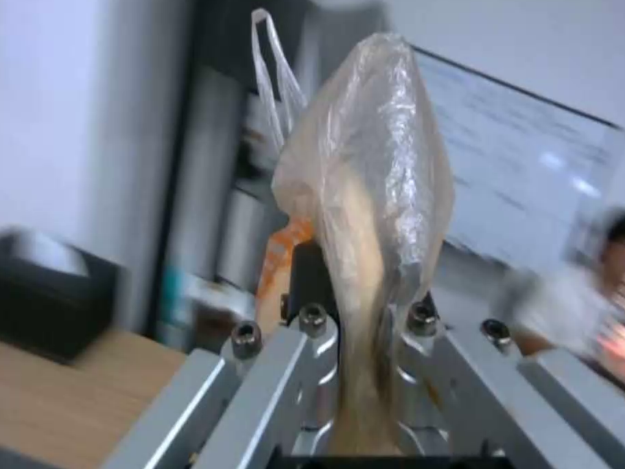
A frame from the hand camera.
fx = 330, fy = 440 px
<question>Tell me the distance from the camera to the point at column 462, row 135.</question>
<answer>2474mm.</answer>
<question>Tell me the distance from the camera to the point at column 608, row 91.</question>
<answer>2340mm.</answer>
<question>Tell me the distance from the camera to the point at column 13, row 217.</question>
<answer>627mm.</answer>
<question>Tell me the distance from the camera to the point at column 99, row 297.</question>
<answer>544mm.</answer>
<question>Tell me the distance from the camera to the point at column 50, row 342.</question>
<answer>520mm.</answer>
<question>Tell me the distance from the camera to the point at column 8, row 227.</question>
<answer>631mm.</answer>
